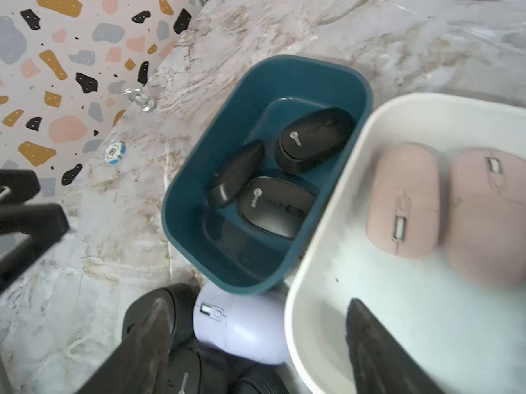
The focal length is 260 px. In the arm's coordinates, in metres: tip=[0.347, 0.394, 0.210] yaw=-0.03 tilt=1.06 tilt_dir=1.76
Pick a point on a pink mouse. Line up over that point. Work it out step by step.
Pink mouse: pixel (494, 197)
Going straight down, the gripper lands at: (332, 332)
Offset right in the picture ≈ 0.145 m
Offset up in the picture ≈ 0.085 m
Picture right, in the arm's axes = (cos(yaw), sin(yaw)) = (cos(-0.03), sin(-0.03)) = (1.000, -0.030)
Picture up, in the arm's axes = (-sin(yaw), cos(yaw)) = (0.030, 1.000)
Move = offset right × picture right + offset up × picture up = 0.145 × (1.000, -0.030) + 0.085 × (0.030, 1.000) = (0.148, 0.081) m
New position = tip + move = (0.347, 0.394) + (0.148, 0.081) = (0.495, 0.475) m
Length of the move = √(0.148² + 0.081²) = 0.169 m
Already lined up (within 0.02 m)? 0.169 ≥ 0.02, so no
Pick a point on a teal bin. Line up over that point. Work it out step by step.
Teal bin: pixel (244, 259)
Going straight down, the gripper lands at: (332, 332)
Offset right in the picture ≈ -0.086 m
Offset up in the picture ≈ 0.066 m
Picture right, in the arm's axes = (cos(yaw), sin(yaw)) = (cos(-0.03), sin(-0.03)) = (1.000, -0.030)
Picture up, in the arm's axes = (-sin(yaw), cos(yaw)) = (0.030, 1.000)
Move = offset right × picture right + offset up × picture up = -0.086 × (1.000, -0.030) + 0.066 × (0.030, 1.000) = (-0.084, 0.069) m
New position = tip + move = (0.347, 0.394) + (-0.084, 0.069) = (0.263, 0.463) m
Length of the move = √((-0.084)² + 0.069²) = 0.109 m
Already lined up (within 0.02 m)? 0.109 ≥ 0.02, so no
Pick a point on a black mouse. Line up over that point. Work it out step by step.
Black mouse: pixel (315, 136)
Going straight down, the gripper lands at: (332, 332)
Offset right in the picture ≈ 0.010 m (measured in the arm's xy plane; from this camera angle, the point appears left of the landing spot)
Offset up in the picture ≈ 0.179 m
Picture right, in the arm's axes = (cos(yaw), sin(yaw)) = (cos(-0.03), sin(-0.03)) = (1.000, -0.030)
Picture up, in the arm's axes = (-sin(yaw), cos(yaw)) = (0.030, 1.000)
Move = offset right × picture right + offset up × picture up = 0.010 × (1.000, -0.030) + 0.179 × (0.030, 1.000) = (0.015, 0.179) m
New position = tip + move = (0.347, 0.394) + (0.015, 0.179) = (0.362, 0.573) m
Length of the move = √(0.015² + 0.179²) = 0.180 m
Already lined up (within 0.02 m)? 0.180 ≥ 0.02, so no
